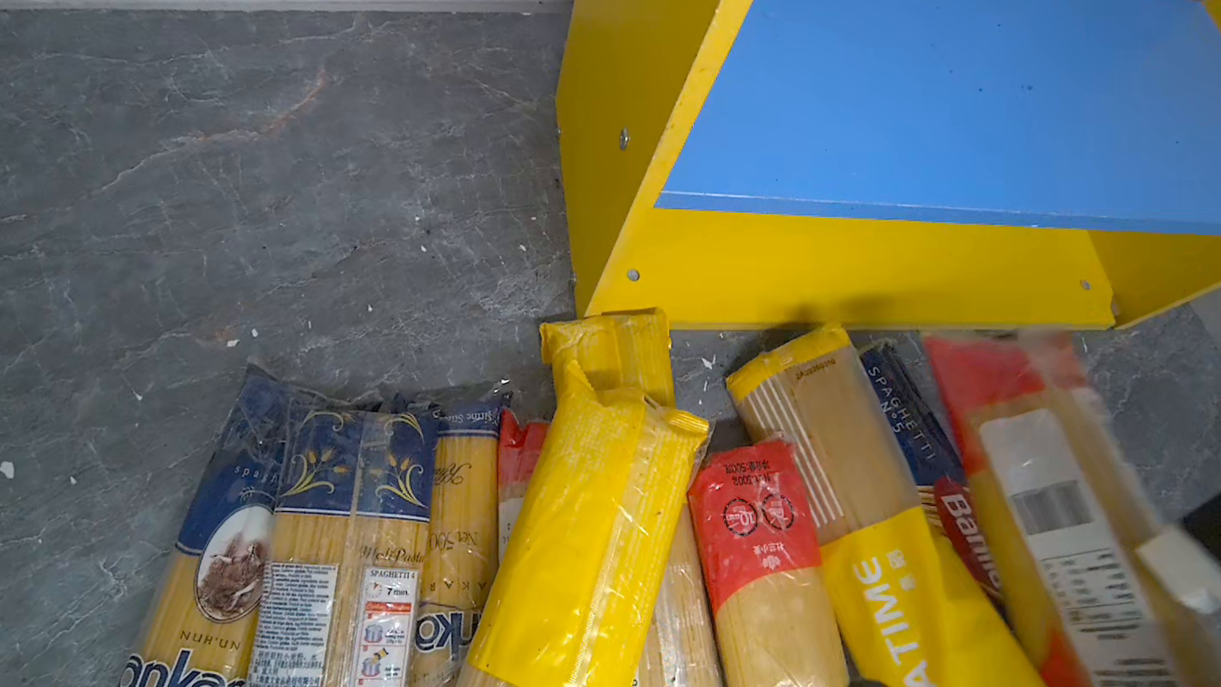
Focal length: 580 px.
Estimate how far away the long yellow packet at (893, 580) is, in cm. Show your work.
True size ~ 7.6 cm
Edge pixels: (836, 614), (951, 547)
Apparent size = sqrt((951 - 836)**2 + (614 - 547)**2) = 133 px
Distance = focal length * true size / apparent size = 580 * 7.6 / 133 = 33.1 cm
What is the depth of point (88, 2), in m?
0.430
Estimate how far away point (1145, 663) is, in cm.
26.2
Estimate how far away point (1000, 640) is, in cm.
31.5
